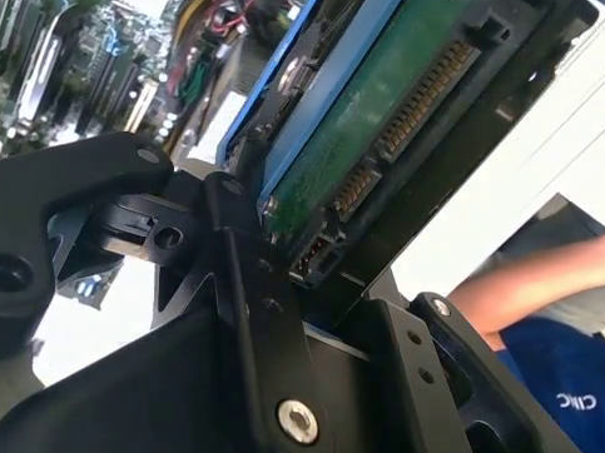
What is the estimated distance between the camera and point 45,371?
0.685 m

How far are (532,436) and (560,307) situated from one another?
106.9cm

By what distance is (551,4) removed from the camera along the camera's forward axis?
0.269 ft

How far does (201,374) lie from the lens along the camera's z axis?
75 mm

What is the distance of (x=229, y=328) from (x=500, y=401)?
6.0cm

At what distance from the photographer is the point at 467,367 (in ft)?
0.369

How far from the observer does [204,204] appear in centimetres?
10.9

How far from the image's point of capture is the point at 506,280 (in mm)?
777

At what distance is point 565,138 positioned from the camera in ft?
1.723

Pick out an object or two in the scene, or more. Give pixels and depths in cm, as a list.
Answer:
- disk (370, 120): 10.2 cm

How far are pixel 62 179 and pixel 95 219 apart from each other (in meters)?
0.017

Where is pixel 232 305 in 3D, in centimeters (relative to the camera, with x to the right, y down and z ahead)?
(-1.2, 1.3, 8.2)

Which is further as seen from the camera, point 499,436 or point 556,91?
point 556,91

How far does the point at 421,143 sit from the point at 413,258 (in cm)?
52.6

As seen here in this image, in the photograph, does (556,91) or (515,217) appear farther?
(515,217)

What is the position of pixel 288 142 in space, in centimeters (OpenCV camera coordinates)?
(-0.4, -2.2, 12.9)

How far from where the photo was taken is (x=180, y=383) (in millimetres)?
72

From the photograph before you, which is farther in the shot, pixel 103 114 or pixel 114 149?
pixel 103 114
